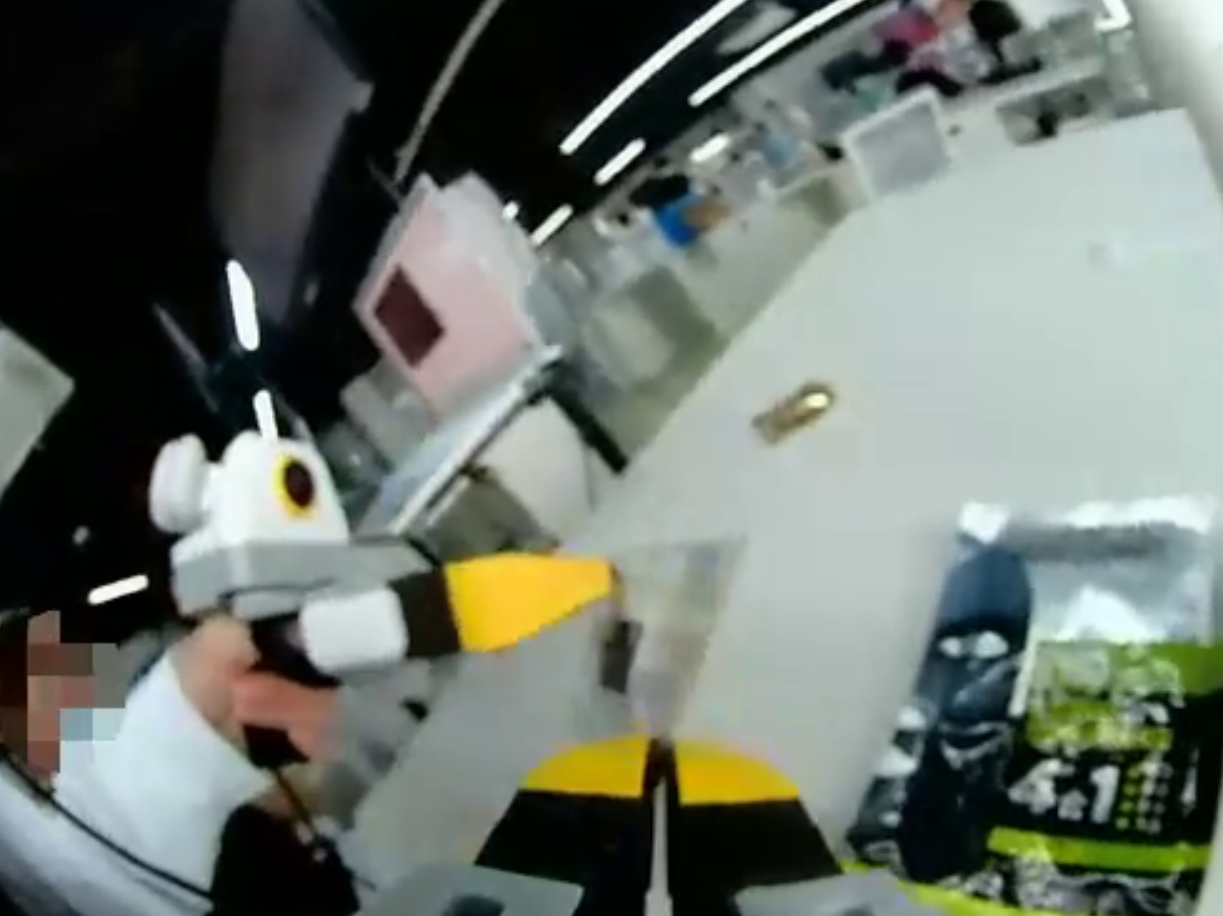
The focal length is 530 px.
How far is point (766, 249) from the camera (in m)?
2.390
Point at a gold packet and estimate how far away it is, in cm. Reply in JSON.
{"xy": [794, 409], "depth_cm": 39.6}
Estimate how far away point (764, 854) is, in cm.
6.2
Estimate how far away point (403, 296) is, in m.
0.602
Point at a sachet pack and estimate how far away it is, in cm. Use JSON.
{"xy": [1056, 744], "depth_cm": 11.0}
